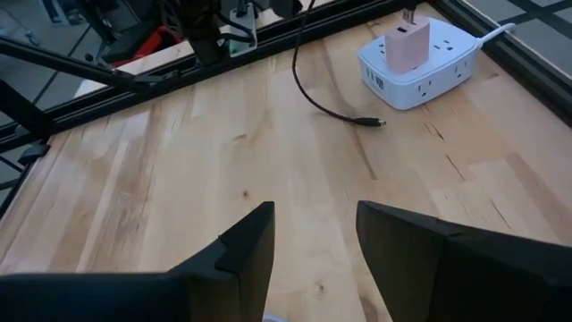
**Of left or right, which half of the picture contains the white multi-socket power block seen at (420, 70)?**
Right.

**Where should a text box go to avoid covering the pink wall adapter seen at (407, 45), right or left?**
Left.

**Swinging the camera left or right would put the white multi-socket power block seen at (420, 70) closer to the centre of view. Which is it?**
Right.

